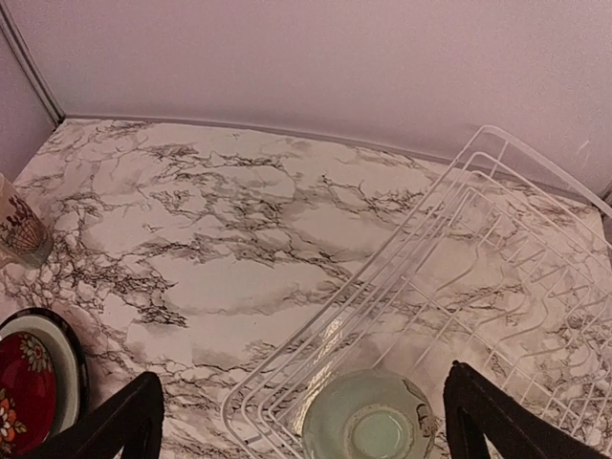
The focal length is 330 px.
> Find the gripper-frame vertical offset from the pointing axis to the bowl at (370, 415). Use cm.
12.6 centimetres down
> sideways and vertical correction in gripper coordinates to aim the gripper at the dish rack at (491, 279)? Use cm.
23.3 centimetres to the right / 12.0 centimetres down
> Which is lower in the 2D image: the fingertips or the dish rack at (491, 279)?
the fingertips
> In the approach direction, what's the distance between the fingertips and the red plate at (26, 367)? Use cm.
approx. 12.0 centimetres
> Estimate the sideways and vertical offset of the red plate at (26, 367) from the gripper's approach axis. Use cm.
33.6 centimetres to the left / 19.2 centimetres down
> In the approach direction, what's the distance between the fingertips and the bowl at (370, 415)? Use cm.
approx. 6.6 centimetres
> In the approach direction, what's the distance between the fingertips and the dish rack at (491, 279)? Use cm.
approx. 22.1 centimetres
